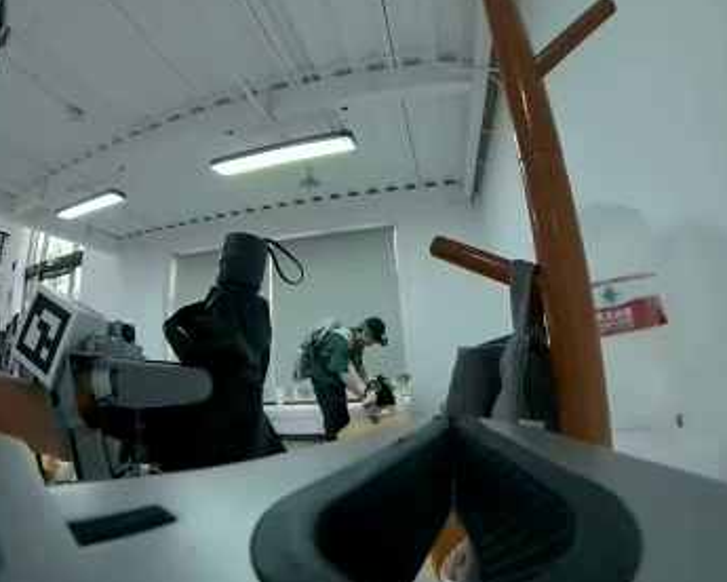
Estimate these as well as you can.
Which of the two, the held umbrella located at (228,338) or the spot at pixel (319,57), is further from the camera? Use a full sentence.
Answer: Of the held umbrella located at (228,338) and the spot at pixel (319,57), the more remote from the camera is the spot at pixel (319,57).
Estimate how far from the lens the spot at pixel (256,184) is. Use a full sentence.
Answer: The spot at pixel (256,184) has a depth from the camera of 371.7cm.
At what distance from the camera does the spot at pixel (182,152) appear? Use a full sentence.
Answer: The spot at pixel (182,152) appears at a camera distance of 293.1cm.
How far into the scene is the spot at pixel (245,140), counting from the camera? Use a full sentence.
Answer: The spot at pixel (245,140) is at a depth of 281.5cm.
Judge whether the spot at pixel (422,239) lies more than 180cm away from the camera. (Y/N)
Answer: Y
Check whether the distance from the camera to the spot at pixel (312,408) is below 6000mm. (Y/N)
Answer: Y
